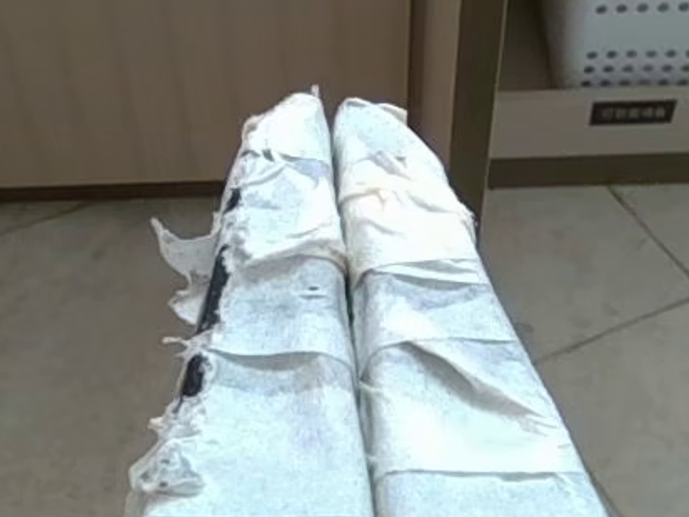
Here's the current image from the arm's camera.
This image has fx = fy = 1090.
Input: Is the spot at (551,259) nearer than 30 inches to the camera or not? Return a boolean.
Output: false
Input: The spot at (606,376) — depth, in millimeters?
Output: Approximately 887 millimeters.
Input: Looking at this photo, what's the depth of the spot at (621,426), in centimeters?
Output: 85.6 centimeters or so.
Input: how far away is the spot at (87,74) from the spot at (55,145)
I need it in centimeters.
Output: Roughly 9.6 centimeters.
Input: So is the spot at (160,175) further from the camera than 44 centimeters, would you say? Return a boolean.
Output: true
